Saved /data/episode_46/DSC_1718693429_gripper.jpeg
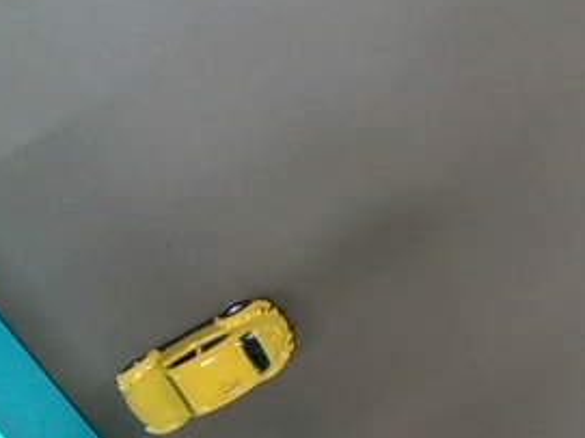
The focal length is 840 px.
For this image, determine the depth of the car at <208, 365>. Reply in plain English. 482 mm or so.
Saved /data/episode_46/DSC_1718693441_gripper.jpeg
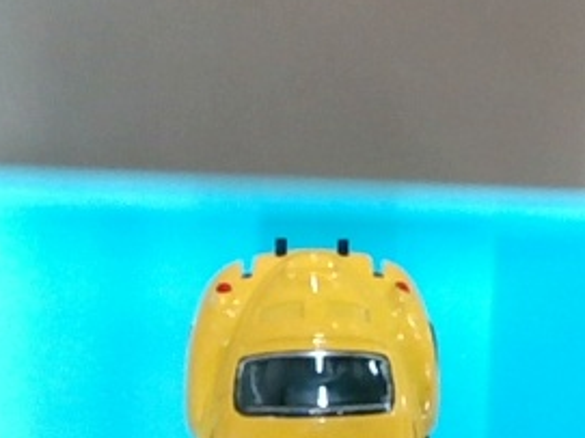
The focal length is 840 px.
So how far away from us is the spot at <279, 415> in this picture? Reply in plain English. 136 mm from the camera.
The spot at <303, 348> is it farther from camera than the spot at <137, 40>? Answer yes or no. No.
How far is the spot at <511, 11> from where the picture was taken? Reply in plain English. 352 mm.
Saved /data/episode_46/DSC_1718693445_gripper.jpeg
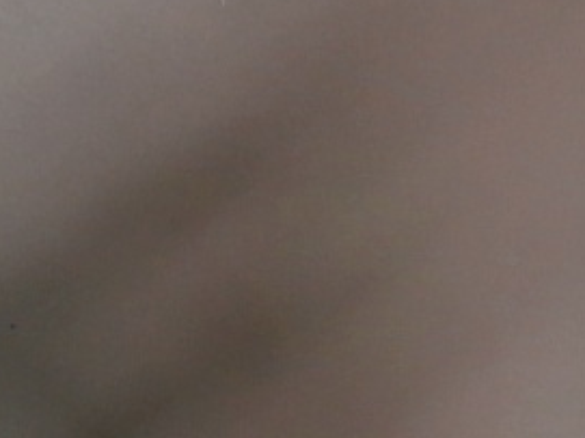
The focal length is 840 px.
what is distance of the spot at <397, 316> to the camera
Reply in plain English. The spot at <397, 316> sits about 510 mm away.
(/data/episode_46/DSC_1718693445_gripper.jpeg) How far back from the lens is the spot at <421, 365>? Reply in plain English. Depth: 523 mm.
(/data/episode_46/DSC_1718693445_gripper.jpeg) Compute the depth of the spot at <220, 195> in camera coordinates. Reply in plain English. Estimated at 462 mm.
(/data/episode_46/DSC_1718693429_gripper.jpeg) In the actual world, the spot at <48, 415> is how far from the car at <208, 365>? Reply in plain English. 90 mm
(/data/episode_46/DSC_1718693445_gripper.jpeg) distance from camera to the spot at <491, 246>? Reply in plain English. I'd say 513 mm.
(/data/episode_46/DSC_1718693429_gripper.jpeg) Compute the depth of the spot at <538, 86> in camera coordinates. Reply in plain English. The camera is 487 mm from the spot at <538, 86>.
